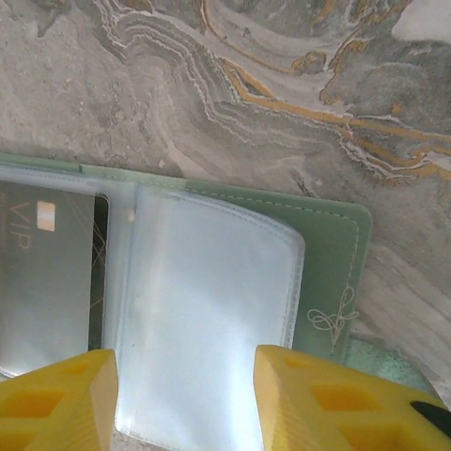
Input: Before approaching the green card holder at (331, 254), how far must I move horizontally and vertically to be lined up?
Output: right: 4.5 cm, up: 1.6 cm
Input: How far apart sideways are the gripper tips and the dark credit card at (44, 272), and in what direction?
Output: left: 5.6 cm
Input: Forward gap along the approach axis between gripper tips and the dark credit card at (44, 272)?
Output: 5.5 cm
